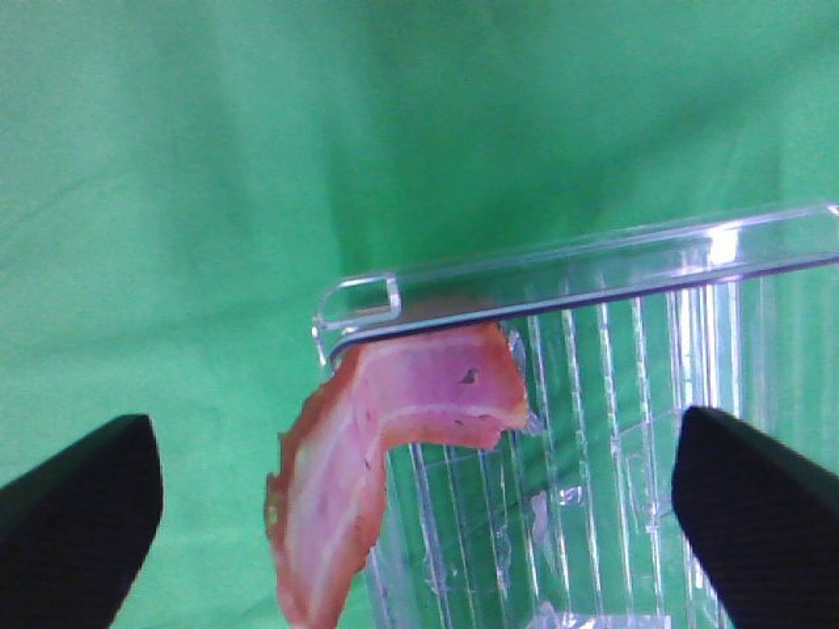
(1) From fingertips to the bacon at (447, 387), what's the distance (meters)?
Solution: Roughly 0.086m
